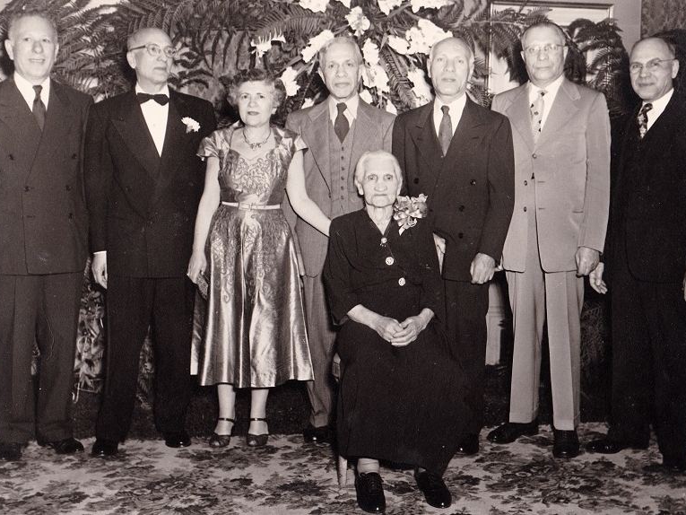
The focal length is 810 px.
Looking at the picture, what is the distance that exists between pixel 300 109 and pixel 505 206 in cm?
117

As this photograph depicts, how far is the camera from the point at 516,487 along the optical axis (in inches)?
140

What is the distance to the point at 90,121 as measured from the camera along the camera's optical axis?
3922 mm

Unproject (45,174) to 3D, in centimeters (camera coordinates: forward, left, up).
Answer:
(381, 141, 39)

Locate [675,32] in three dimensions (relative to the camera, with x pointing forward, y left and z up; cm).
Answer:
(464, -192, 129)

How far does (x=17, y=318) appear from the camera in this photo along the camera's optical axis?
3.86 meters

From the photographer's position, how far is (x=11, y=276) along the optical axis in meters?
3.85

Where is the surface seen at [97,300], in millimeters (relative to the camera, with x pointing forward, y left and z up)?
(4902, 1496, -259)

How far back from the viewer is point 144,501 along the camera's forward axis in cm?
341

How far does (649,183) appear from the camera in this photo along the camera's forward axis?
381cm

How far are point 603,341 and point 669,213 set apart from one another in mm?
1511

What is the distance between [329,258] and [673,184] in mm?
1650

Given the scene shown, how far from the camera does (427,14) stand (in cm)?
459

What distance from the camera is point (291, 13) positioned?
14.5 feet

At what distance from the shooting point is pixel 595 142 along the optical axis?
3.93 meters

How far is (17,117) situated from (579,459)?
315 centimetres

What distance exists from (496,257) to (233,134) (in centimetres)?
143

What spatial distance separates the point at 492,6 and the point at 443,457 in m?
3.43
